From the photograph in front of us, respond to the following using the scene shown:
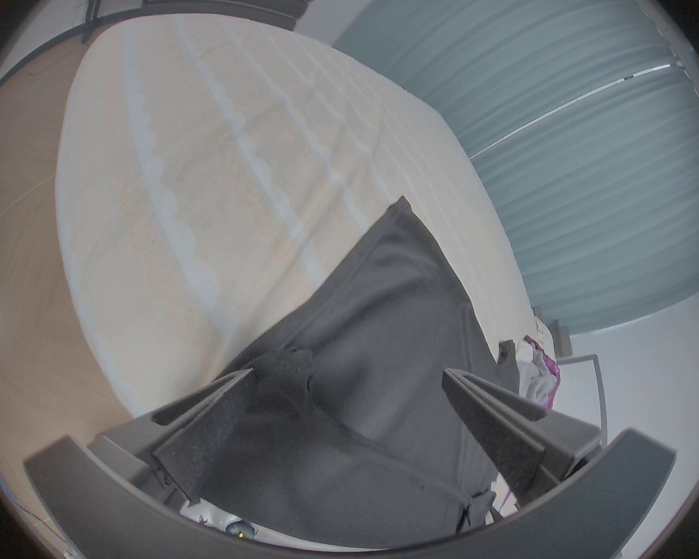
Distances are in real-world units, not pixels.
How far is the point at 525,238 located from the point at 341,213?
5.609 ft

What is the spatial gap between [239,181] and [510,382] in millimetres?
628

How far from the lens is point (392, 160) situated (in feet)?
0.963

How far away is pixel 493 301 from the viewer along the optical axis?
0.443 m

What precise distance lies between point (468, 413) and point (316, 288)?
12.3 cm

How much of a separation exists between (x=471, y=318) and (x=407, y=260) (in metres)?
0.177

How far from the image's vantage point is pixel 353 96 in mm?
291

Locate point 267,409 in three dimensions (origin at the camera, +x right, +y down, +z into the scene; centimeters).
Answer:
(-4.9, 7.7, 10.4)

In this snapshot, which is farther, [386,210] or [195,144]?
[386,210]

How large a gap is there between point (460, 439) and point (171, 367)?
0.338 m

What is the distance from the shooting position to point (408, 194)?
11.46 inches

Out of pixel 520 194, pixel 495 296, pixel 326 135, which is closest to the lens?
pixel 326 135

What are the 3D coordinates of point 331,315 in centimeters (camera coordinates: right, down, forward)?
(-1.3, 2.7, 15.1)

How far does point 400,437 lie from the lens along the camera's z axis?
15.7cm

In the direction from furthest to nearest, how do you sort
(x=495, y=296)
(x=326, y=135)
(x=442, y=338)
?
(x=495, y=296) > (x=442, y=338) > (x=326, y=135)

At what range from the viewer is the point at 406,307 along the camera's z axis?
20.9cm

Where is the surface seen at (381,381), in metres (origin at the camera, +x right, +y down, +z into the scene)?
(0.028, 0.088, 0.162)

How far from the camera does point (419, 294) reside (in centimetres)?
23.0

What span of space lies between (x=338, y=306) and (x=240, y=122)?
18.5cm

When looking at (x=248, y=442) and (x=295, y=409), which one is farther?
(x=295, y=409)

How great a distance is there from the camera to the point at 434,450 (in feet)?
0.597

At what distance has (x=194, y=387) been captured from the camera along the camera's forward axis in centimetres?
8.7

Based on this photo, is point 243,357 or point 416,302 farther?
point 416,302
